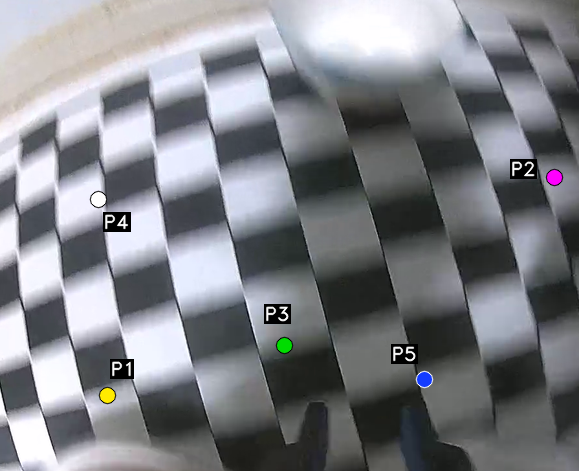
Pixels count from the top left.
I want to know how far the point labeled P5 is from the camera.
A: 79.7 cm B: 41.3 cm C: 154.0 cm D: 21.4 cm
D: 21.4 cm
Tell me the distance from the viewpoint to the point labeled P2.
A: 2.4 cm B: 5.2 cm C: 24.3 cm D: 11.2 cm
C: 24.3 cm
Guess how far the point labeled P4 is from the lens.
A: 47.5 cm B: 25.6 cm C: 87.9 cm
B: 25.6 cm
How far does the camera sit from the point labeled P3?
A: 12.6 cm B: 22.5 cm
B: 22.5 cm
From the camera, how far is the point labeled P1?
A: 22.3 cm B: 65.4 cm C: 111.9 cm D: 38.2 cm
A: 22.3 cm
